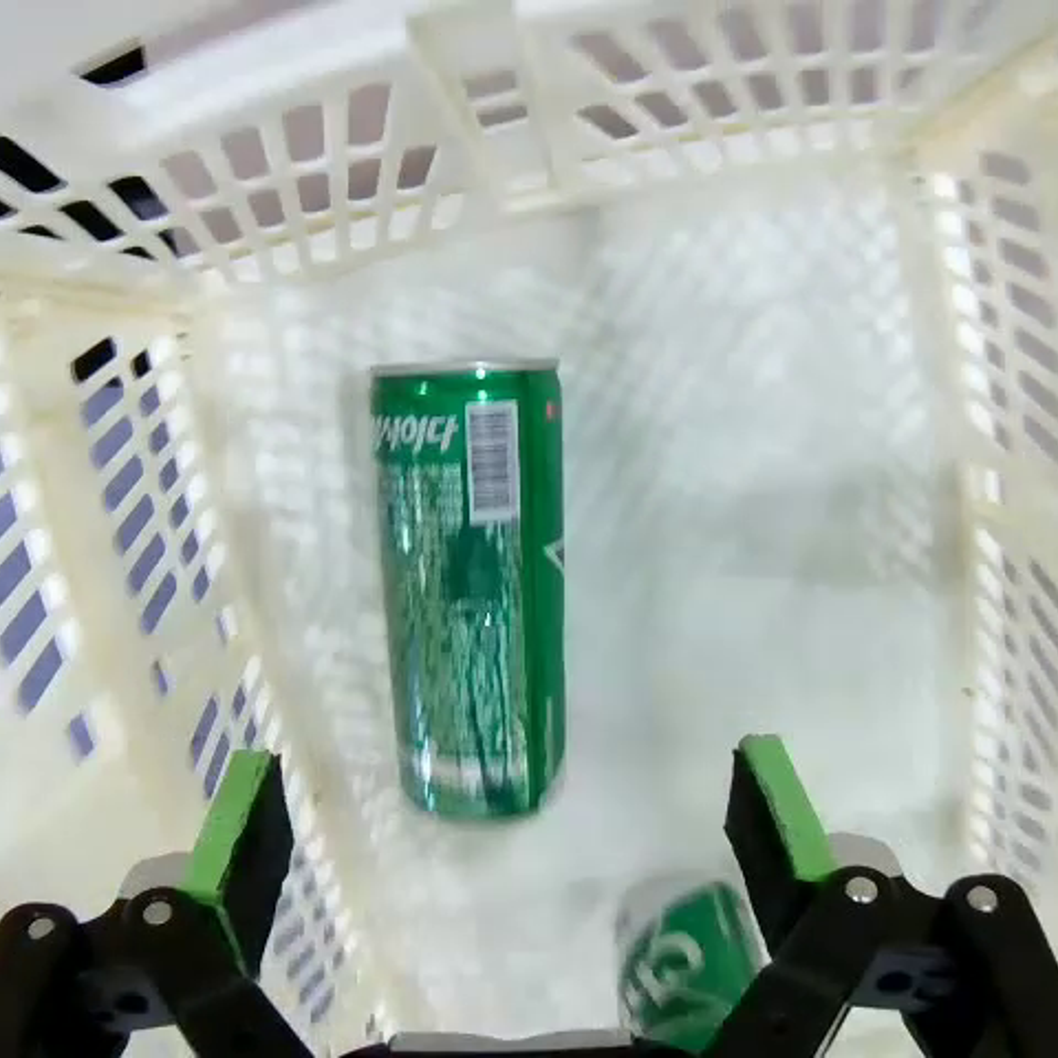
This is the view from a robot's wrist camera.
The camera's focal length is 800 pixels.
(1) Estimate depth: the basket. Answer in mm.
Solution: 213
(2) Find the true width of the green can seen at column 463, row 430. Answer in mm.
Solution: 47
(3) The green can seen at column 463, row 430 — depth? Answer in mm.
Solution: 189
